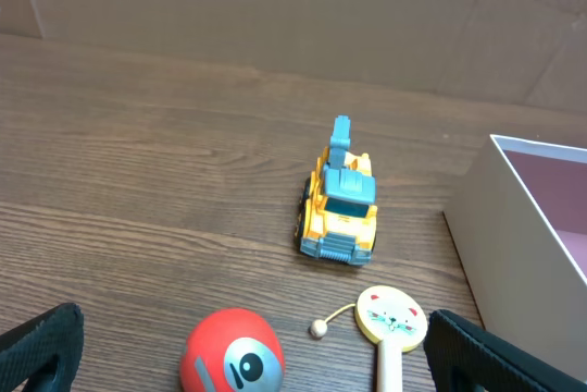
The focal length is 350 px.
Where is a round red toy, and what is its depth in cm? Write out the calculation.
Position in the image: (232, 360)
Edge pixels: (186, 350), (280, 350)
Span in the image = 280 - 186 = 94 px
True span ~ 5.0 cm
Depth = focal length * true span / span in the image = 350 * 5.0 / 94 = 18.6 cm
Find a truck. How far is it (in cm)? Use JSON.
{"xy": [336, 223], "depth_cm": 27.0}
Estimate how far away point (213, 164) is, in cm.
38.1
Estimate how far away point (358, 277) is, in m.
0.289
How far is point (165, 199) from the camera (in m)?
0.334
